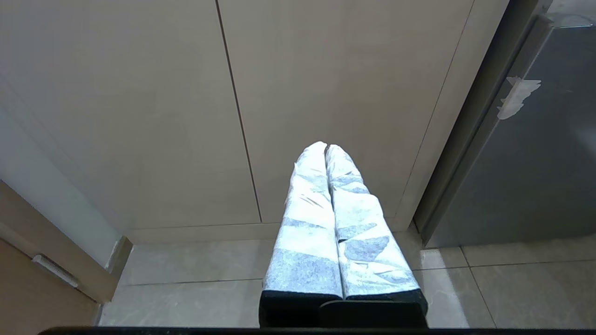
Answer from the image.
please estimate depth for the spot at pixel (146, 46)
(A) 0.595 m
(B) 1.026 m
A
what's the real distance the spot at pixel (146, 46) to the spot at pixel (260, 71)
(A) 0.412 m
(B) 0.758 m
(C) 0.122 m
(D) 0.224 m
D
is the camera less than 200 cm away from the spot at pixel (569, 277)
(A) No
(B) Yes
B
